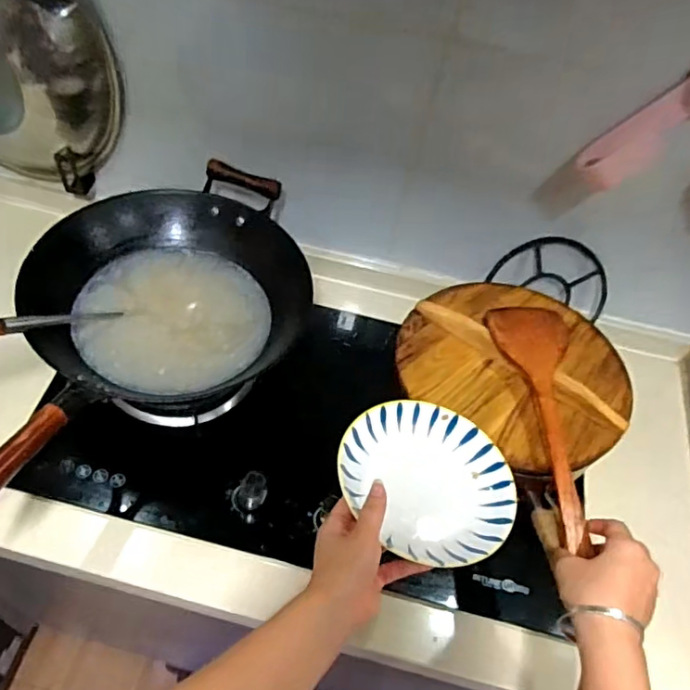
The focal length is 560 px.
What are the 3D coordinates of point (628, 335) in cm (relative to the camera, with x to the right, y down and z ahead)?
(44.2, 0.0, 97.1)

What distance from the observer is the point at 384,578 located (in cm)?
48.0

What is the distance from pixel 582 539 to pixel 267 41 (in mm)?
867

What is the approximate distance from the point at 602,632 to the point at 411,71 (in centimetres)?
85.1

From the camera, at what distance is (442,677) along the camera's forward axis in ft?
1.92

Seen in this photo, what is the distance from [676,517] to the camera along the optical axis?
0.76 meters

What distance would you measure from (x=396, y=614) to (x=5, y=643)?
0.94 meters

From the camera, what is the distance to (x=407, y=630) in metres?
0.62

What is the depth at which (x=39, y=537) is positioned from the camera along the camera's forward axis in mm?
616

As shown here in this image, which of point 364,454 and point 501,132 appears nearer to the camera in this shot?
point 364,454

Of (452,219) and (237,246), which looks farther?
(452,219)

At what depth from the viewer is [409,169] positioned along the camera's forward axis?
1.03 metres

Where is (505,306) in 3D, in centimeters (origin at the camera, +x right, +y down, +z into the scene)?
(20.0, -3.8, 77.2)

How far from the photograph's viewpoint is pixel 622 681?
1.269ft

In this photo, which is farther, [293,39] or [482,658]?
[293,39]

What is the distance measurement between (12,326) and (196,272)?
27.0 centimetres

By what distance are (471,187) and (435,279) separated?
0.15 metres

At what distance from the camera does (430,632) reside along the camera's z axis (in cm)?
62.4

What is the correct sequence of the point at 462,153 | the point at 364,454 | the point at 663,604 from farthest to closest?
1. the point at 462,153
2. the point at 663,604
3. the point at 364,454

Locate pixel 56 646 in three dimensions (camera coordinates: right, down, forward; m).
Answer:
(-0.700, 0.727, 1.175)

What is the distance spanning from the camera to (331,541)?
18.35 inches

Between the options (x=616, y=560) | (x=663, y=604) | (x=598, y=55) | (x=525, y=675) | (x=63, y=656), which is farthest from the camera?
(x=63, y=656)

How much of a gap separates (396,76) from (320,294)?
0.34 meters
